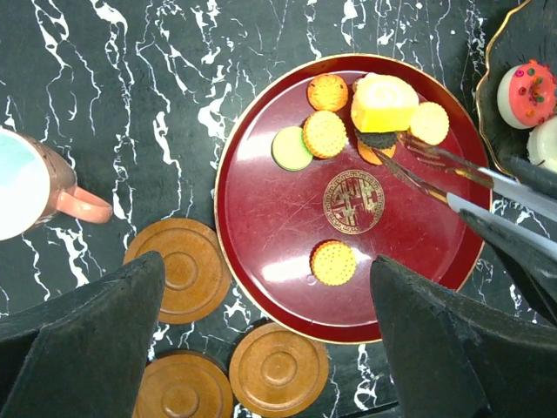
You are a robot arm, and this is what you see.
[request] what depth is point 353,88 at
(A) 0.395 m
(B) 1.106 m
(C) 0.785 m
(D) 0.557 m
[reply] A
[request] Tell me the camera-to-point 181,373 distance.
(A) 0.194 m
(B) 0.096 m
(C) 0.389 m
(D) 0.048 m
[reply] C
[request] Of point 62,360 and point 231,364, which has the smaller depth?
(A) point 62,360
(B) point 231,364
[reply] A
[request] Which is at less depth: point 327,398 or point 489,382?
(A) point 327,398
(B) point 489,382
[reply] B
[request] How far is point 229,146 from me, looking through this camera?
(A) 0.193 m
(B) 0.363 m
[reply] B
